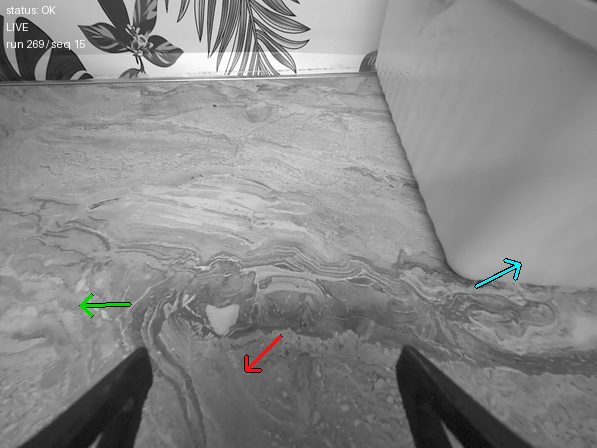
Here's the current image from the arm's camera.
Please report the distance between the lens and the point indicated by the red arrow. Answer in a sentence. The point indicated by the red arrow is at a depth of 0.138 metres.
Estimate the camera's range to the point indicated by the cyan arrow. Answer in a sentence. The distance from the camera to the point indicated by the cyan arrow comes out to 0.156 metres.
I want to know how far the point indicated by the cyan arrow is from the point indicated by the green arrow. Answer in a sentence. distance from the point indicated by the cyan arrow to the point indicated by the green arrow is roughly 0.268 metres
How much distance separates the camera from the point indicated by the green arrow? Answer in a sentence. The estimated depth of the point indicated by the green arrow from the camera is 0.151 metres.
